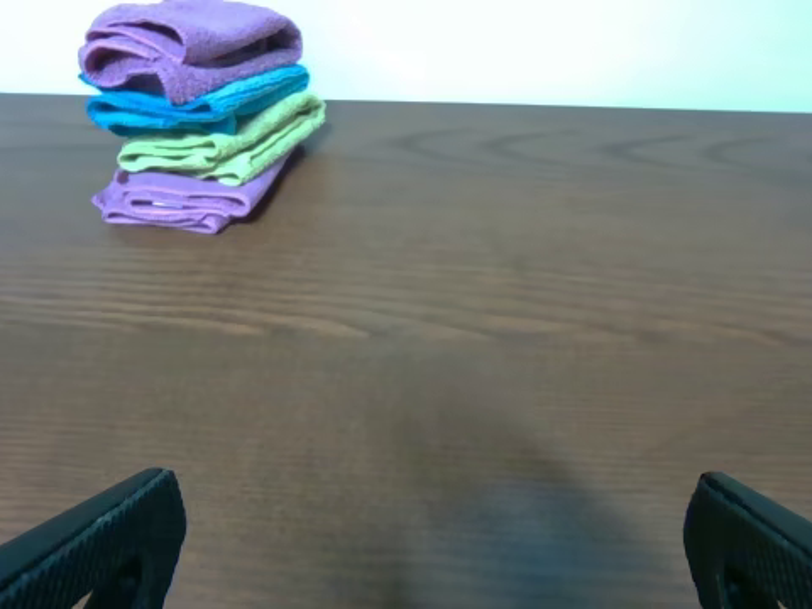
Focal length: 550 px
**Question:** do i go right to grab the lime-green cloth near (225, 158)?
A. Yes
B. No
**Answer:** B.

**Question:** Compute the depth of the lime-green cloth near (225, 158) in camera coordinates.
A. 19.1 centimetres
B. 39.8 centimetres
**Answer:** B.

